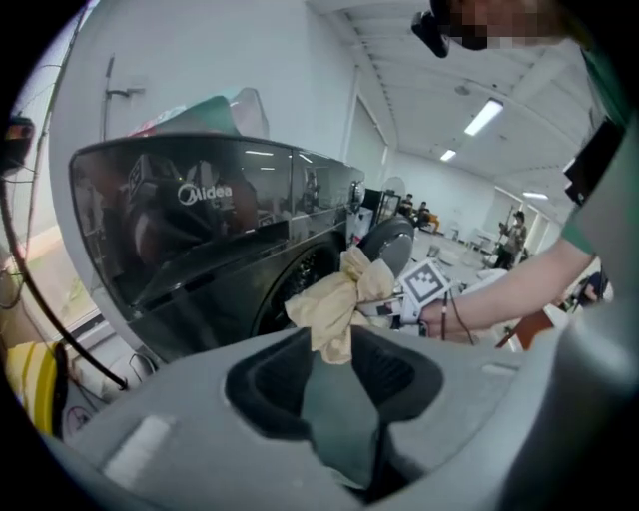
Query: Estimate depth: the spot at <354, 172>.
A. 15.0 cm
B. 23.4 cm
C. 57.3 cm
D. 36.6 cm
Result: D. 36.6 cm
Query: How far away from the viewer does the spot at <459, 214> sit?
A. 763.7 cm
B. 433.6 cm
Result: B. 433.6 cm
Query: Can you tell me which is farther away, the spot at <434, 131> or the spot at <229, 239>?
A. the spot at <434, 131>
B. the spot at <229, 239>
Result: A. the spot at <434, 131>
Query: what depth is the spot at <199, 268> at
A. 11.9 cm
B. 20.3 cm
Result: A. 11.9 cm
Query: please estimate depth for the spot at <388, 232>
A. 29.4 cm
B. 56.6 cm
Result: B. 56.6 cm
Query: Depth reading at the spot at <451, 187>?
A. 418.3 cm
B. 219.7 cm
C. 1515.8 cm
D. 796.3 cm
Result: A. 418.3 cm
